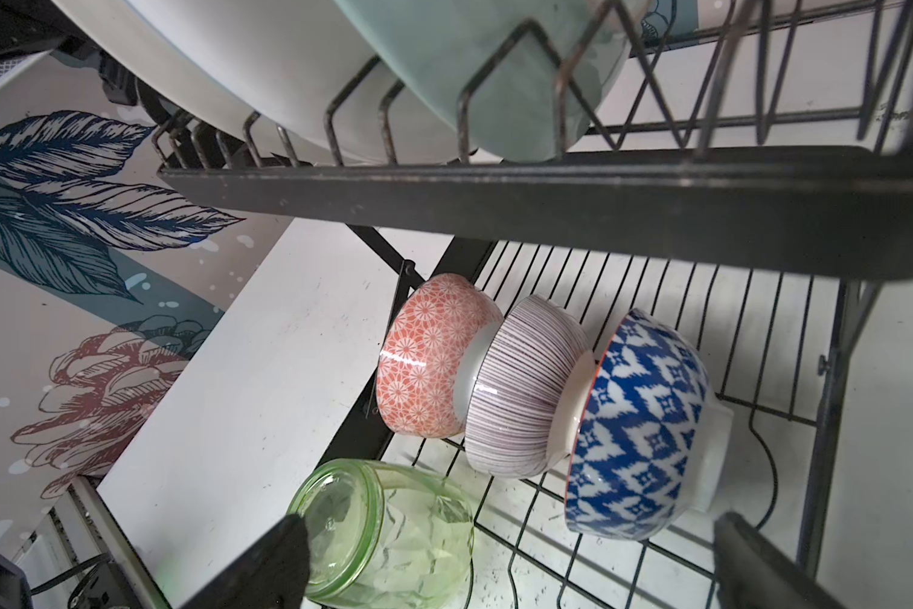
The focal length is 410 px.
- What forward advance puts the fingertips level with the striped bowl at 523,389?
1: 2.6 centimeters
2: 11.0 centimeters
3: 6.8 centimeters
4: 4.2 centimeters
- 2
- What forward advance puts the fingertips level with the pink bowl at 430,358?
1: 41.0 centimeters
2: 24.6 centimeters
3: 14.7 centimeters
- 3
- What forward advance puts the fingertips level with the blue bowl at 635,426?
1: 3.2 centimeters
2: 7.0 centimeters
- 2
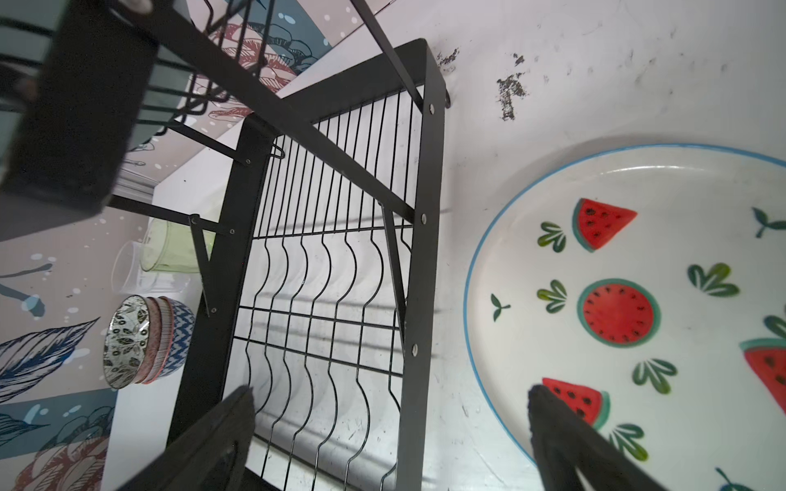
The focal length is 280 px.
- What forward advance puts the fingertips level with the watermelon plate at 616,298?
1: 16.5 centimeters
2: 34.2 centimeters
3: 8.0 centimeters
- 3
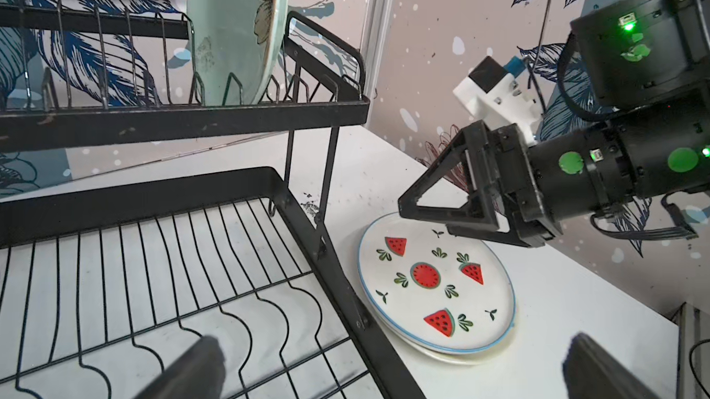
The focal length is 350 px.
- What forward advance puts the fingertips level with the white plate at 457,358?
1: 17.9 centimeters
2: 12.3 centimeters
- 1
